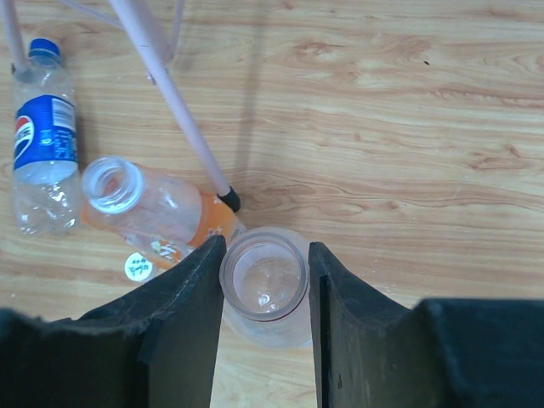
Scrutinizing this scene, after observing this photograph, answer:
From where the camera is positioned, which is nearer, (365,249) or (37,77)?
(365,249)

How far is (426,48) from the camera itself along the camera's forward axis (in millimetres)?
415

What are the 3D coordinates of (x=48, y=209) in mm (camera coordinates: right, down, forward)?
(-215, 5, 353)

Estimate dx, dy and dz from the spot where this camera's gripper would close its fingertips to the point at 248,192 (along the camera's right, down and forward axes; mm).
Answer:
(-22, -29, 240)

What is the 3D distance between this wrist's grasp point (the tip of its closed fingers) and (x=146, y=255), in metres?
0.224

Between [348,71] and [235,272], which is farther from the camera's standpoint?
[348,71]

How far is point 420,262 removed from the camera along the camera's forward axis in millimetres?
354

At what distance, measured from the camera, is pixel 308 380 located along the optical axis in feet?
1.103

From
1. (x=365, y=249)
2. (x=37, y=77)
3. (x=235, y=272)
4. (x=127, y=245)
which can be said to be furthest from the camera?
(x=37, y=77)

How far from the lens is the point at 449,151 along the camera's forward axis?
38.0cm

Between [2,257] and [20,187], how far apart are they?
0.306 ft

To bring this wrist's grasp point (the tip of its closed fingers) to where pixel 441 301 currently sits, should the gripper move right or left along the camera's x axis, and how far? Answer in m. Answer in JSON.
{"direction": "right", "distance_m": 0.018}

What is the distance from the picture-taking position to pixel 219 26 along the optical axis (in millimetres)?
449

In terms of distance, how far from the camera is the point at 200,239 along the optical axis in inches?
9.32

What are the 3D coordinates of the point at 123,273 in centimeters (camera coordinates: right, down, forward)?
(-15.3, 7.1, 37.9)

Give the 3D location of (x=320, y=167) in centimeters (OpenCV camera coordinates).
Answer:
(5.3, -4.0, 38.9)

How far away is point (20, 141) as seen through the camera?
376 millimetres

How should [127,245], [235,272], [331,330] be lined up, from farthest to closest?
[127,245]
[235,272]
[331,330]

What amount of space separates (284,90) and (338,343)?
38.8 centimetres

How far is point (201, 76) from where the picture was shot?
43.3cm

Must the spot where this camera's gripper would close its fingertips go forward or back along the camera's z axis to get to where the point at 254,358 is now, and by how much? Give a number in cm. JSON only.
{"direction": "forward", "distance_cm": 19.6}

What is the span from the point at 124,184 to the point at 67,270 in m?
0.244

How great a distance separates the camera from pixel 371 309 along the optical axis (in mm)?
77

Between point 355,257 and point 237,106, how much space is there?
21.3cm

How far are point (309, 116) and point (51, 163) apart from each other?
0.271m

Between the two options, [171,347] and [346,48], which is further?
[346,48]

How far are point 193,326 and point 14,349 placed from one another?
5.8 cm
